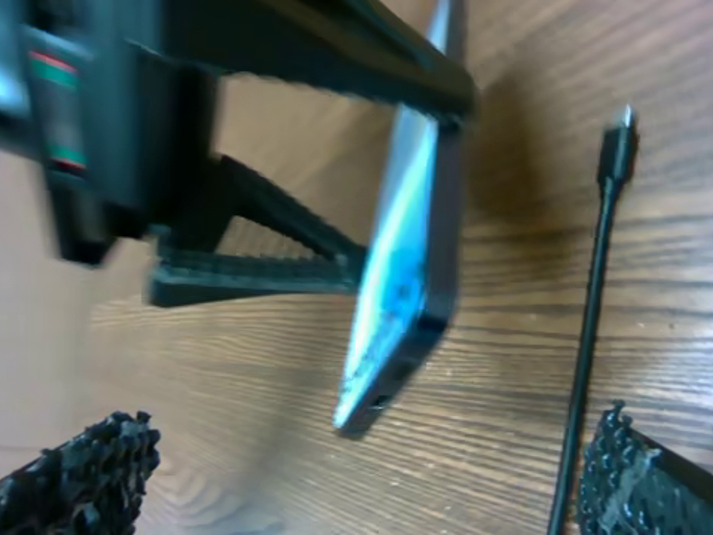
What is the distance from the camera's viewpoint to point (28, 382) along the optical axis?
2.547 ft

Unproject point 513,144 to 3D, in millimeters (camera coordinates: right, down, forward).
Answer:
(71, -56, 216)

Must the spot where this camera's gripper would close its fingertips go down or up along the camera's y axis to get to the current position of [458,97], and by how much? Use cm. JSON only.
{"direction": "up", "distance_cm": 7.7}

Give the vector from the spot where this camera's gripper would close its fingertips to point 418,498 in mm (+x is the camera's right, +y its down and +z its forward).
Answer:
(25, 72, 126)

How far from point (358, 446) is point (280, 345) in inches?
4.07

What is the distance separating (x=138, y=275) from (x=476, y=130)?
20.90 inches

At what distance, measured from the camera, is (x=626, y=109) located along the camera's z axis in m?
0.178

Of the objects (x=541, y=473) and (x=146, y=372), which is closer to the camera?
(x=541, y=473)

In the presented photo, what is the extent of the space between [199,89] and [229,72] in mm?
57

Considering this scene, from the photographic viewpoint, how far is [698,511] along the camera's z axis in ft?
0.207

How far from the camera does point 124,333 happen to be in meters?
0.637

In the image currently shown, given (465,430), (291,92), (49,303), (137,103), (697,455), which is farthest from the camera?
(49,303)

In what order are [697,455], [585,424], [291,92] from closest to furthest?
[697,455] < [585,424] < [291,92]

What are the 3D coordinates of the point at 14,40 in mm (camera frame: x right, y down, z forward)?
(-77, -51, 110)

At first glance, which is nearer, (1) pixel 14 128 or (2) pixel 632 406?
(1) pixel 14 128

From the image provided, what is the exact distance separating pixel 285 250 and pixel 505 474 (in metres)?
0.124

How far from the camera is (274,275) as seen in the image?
170 millimetres

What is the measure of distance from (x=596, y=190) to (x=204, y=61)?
14.9 centimetres

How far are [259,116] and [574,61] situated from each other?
30.0cm

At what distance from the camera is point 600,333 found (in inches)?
6.72

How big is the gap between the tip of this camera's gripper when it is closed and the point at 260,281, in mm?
87

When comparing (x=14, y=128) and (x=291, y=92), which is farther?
(x=291, y=92)

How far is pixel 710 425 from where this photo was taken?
140 millimetres

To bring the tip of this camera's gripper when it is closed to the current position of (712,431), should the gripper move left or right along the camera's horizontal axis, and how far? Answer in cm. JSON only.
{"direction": "right", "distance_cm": 10.4}

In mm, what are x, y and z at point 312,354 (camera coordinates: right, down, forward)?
(-27, 55, 304)

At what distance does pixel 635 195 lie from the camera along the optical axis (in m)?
0.170

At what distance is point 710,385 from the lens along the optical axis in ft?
0.466
